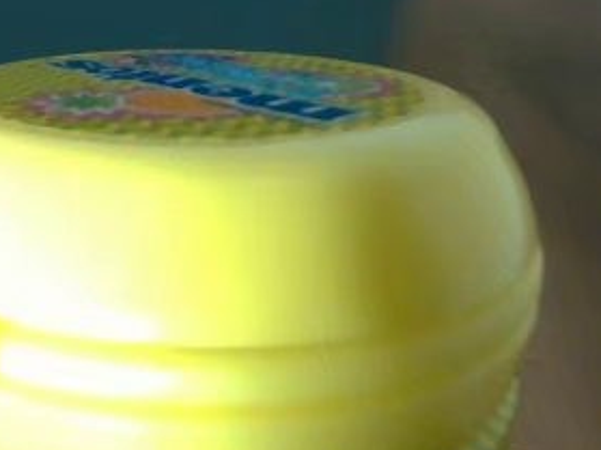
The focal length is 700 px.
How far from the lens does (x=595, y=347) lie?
1.010ft

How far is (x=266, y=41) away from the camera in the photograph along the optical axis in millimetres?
265

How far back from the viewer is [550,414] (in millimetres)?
303

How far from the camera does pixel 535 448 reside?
30.1 cm

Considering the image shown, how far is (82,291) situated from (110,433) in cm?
1.1

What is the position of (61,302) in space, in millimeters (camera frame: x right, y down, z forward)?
(-19, 6, 52)

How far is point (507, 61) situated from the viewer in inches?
12.25

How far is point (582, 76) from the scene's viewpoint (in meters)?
0.32

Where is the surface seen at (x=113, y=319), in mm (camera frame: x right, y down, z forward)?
(-14, 7, 52)

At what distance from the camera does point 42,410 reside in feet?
0.17

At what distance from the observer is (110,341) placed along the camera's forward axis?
0.05 m

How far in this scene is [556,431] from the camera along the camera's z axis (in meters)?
0.30

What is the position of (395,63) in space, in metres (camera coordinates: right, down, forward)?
(0.038, -0.068, 0.303)
